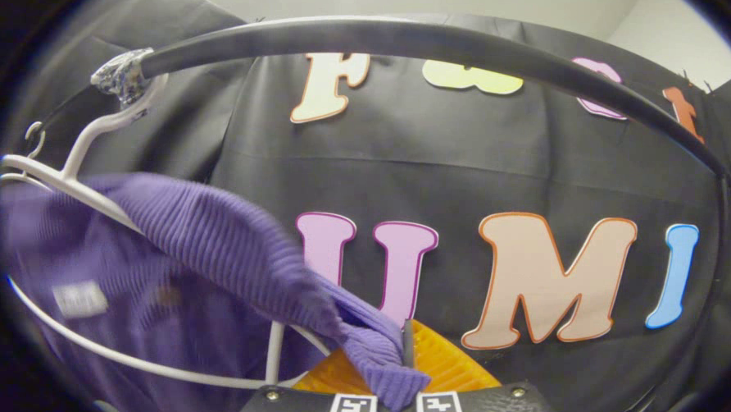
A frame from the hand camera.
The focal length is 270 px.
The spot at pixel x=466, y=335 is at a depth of 39.2 centimeters.
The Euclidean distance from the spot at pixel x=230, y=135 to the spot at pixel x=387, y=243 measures 57.0 centimeters.
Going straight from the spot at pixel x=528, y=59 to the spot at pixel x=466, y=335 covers 47.7 centimeters.
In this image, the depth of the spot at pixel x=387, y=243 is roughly 47.4 centimeters.
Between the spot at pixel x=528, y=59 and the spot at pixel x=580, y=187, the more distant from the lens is the spot at pixel x=580, y=187.
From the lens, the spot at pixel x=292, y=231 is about 56.3 centimeters away.
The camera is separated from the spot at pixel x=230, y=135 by 66.5 centimeters.
